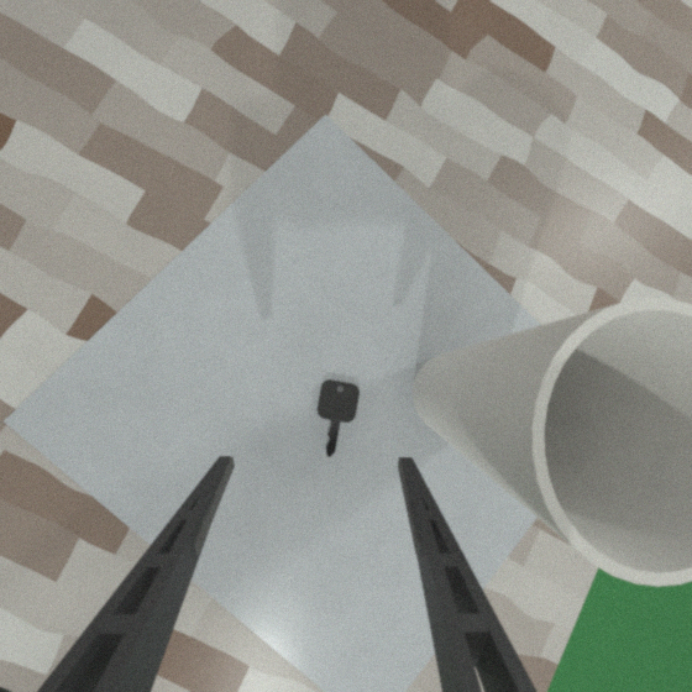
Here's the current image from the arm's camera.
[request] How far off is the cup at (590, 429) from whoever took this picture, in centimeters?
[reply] 12.5 centimeters.
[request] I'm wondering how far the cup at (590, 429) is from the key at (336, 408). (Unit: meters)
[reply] 0.113 meters.
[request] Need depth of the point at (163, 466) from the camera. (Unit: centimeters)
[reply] 16.7 centimeters.
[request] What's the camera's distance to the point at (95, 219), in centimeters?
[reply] 17.0 centimeters.
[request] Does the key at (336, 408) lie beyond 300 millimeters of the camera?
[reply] No.
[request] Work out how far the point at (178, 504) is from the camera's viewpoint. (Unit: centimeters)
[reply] 16.7 centimeters.
